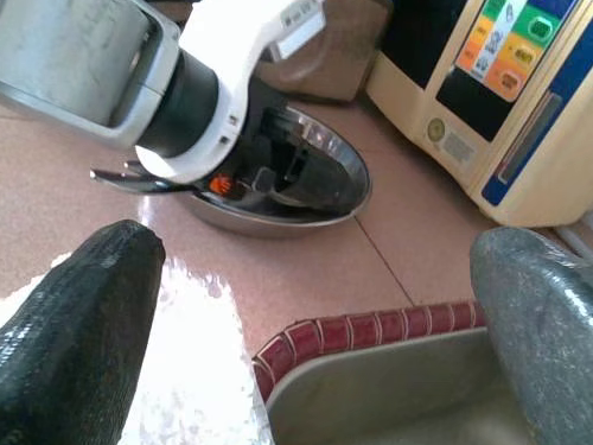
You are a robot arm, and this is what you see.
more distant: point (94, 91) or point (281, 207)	Point (281, 207)
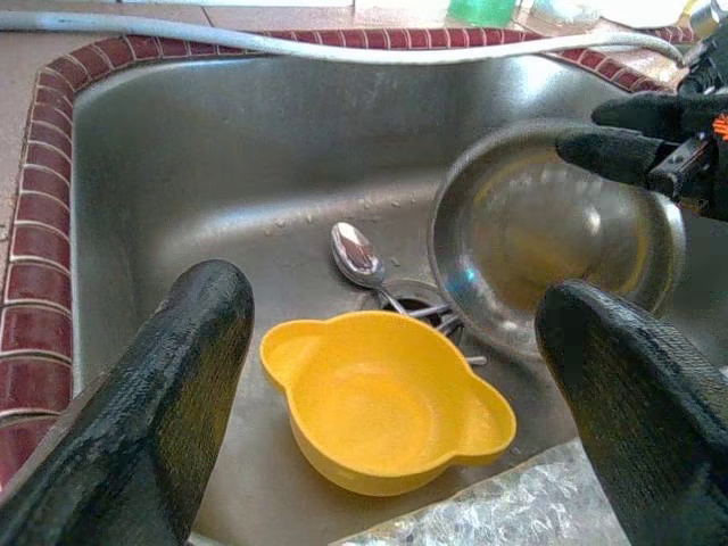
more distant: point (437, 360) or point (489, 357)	Point (489, 357)
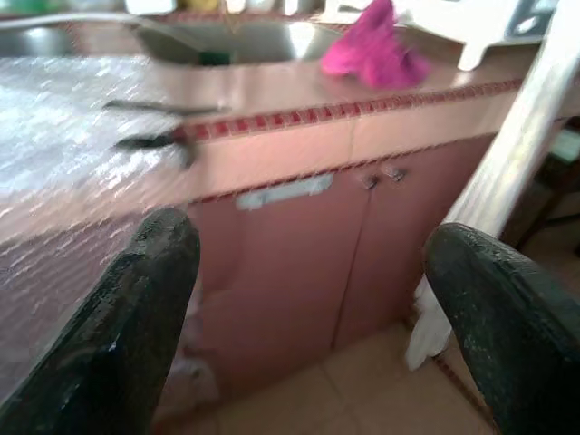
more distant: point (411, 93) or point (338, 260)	Point (338, 260)
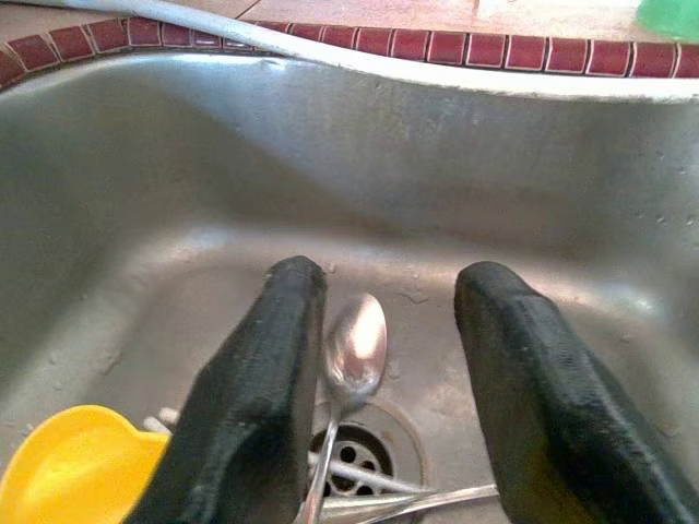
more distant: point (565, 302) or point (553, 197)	Point (565, 302)
